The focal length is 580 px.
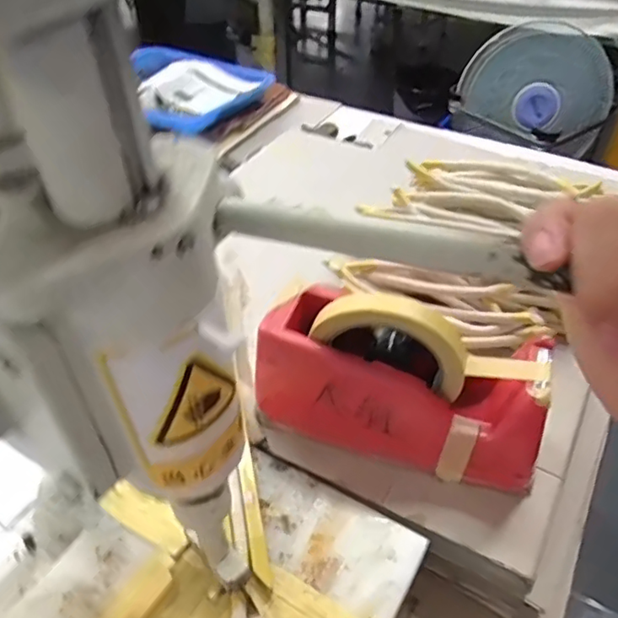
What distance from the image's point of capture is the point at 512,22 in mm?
1747

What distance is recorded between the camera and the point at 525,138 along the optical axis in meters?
1.495

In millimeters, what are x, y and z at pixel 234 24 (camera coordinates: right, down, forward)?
(-259, -994, 2053)

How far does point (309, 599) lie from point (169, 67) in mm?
839

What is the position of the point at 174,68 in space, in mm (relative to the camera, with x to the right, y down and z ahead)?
(-213, -382, 934)

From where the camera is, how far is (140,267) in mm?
166

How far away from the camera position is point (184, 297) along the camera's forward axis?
18.5cm

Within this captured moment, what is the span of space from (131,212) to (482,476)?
313 mm

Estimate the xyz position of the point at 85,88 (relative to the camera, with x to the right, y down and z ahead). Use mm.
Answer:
(-56, -55, 147)

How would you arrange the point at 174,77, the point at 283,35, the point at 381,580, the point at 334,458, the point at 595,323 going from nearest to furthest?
the point at 595,323 < the point at 381,580 < the point at 334,458 < the point at 174,77 < the point at 283,35

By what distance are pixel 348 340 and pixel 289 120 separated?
0.673 m

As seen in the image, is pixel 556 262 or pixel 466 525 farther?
pixel 466 525

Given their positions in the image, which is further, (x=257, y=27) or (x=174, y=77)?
(x=257, y=27)

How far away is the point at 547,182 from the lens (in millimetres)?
539

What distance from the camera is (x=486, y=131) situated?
1612 mm

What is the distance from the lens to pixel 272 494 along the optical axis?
1.307 feet

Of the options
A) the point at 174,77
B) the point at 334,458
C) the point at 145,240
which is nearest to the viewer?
the point at 145,240

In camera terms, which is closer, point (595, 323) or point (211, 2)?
point (595, 323)

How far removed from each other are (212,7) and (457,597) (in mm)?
1939

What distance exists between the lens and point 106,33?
0.141 meters

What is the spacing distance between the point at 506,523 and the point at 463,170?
0.351 meters

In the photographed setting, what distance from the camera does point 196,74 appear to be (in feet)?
3.044

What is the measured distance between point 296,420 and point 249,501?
65 millimetres
